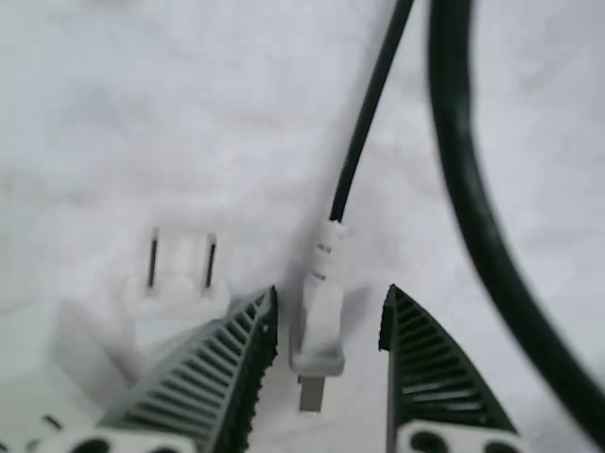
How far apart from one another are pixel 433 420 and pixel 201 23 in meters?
0.095

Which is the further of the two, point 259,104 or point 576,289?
point 576,289

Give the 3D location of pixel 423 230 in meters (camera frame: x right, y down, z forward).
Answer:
(0.043, 0.003, 0.141)

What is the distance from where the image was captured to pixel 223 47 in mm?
97

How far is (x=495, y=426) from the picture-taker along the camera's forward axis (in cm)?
8.1

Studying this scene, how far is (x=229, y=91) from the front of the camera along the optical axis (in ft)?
0.333

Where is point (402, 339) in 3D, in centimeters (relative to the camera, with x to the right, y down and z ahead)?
(2.7, 2.9, 10.6)

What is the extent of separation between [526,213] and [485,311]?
0.044 m

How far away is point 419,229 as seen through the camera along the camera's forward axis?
0.141 metres

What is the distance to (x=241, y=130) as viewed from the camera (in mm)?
106

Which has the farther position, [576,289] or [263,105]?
[576,289]

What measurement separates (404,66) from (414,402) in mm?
81

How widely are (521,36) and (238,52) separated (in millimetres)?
74

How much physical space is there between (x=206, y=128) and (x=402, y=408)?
0.076 metres

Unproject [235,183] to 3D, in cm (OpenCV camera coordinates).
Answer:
(-1.5, -1.0, 11.3)

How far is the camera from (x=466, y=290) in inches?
6.31

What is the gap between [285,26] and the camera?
9.8 cm

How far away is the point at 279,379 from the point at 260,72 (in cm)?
10.2

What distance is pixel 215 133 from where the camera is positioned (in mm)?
105

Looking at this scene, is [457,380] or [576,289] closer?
[457,380]

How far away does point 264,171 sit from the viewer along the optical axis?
113mm
